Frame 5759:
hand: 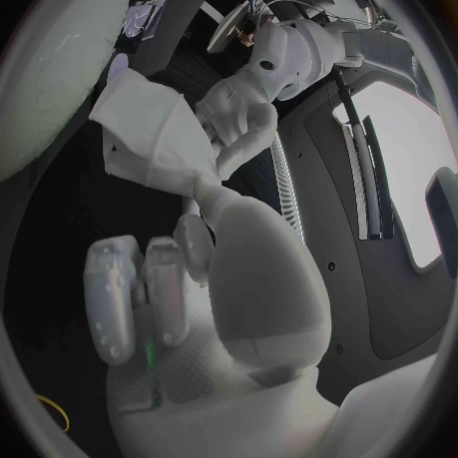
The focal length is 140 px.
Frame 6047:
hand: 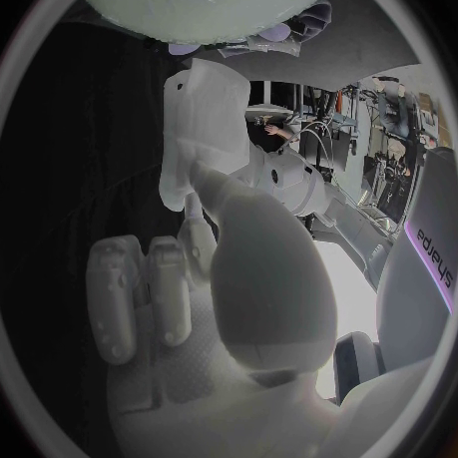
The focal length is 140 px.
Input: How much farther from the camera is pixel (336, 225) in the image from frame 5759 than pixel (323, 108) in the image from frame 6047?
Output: 0.69 metres
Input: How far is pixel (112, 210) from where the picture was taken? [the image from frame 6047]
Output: 0.42 metres
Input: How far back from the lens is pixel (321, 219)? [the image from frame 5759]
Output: 1.35 metres
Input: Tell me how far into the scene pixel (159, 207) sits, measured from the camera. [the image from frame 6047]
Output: 0.74 metres
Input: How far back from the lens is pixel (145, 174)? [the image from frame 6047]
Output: 0.58 metres
